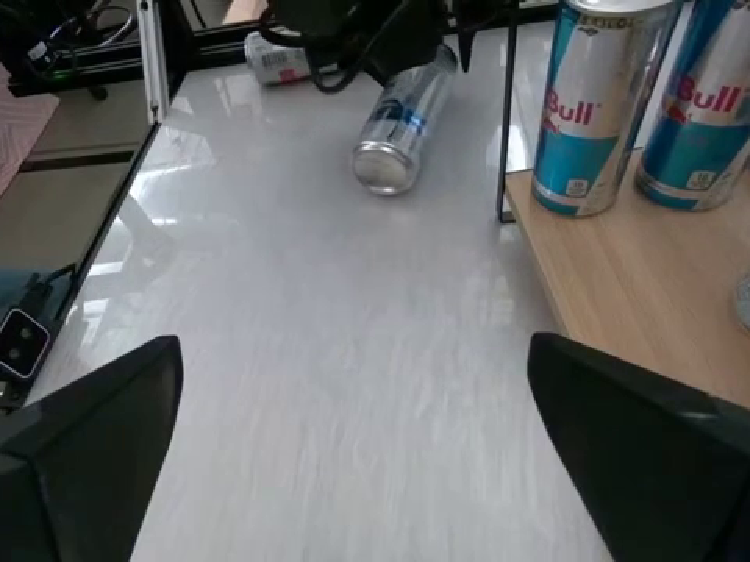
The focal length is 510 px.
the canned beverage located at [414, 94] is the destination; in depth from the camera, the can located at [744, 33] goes farther
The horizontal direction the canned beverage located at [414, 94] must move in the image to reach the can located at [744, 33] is right.
